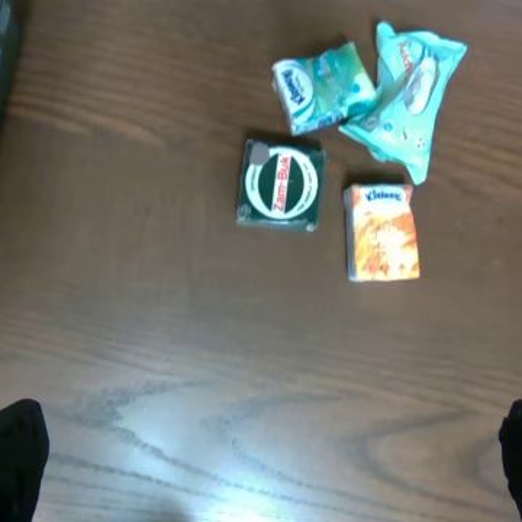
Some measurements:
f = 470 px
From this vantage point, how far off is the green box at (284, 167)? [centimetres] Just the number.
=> 36.2
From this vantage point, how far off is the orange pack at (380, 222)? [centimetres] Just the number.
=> 35.7
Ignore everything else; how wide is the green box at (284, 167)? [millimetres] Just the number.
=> 61
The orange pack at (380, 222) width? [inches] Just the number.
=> 2.1
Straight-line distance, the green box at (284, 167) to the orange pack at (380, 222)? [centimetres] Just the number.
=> 8.4
